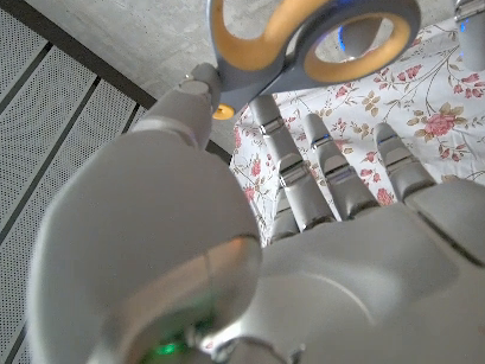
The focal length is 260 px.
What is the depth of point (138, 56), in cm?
117.1
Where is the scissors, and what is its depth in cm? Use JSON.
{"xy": [260, 71], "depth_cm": 12.0}
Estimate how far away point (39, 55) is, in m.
1.048
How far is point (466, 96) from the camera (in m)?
0.568
